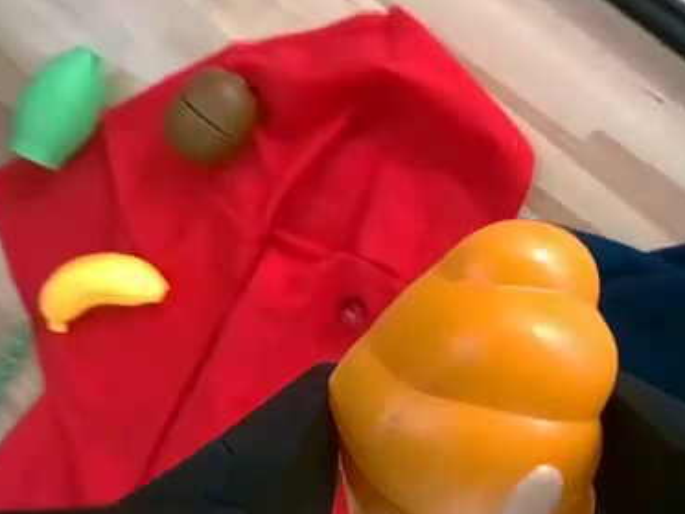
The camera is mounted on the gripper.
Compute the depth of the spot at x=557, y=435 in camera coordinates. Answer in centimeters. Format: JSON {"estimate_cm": 8.0}
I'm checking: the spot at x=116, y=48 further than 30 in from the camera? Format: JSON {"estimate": false}
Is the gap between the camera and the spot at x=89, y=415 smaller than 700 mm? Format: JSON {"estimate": true}
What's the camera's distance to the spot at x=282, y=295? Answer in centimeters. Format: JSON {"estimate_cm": 40.8}
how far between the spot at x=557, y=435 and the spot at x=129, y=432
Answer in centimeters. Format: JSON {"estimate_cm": 40.6}
